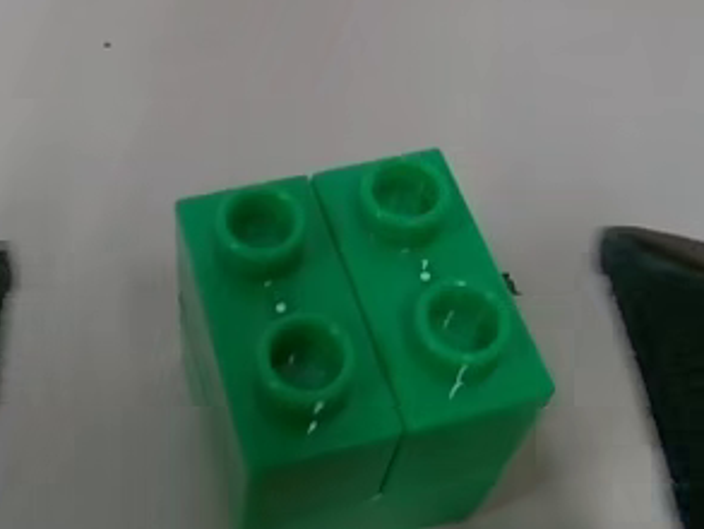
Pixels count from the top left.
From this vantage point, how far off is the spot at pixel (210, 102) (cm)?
Around 17 centimeters.
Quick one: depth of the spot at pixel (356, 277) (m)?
Around 0.11 meters.
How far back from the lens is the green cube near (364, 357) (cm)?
Around 10 centimeters.
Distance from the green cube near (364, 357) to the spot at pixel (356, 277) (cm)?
Around 1 centimeter.
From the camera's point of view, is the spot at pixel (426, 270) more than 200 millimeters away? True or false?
False.
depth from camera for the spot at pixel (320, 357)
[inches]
Around 4 inches.
